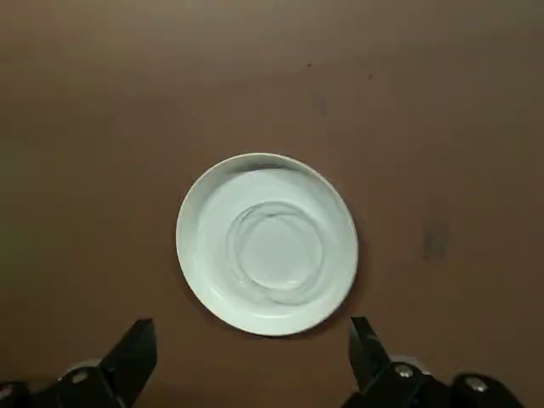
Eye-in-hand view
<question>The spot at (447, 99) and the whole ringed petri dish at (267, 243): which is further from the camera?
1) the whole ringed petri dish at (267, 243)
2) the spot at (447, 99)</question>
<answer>1) the whole ringed petri dish at (267, 243)</answer>
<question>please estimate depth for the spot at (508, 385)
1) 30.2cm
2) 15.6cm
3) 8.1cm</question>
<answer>1) 30.2cm</answer>
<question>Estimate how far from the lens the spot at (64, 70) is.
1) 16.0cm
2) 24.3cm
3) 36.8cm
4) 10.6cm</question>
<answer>3) 36.8cm</answer>
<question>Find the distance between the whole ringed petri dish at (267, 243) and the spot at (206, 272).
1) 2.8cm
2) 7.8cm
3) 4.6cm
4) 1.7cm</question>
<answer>2) 7.8cm</answer>
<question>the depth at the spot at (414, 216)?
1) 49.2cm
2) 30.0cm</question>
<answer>2) 30.0cm</answer>
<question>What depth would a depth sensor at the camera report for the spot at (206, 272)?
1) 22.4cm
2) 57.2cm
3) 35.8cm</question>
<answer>3) 35.8cm</answer>
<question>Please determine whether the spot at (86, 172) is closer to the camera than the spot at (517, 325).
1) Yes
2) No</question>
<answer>2) No</answer>
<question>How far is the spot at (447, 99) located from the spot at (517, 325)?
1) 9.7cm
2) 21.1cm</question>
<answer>2) 21.1cm</answer>
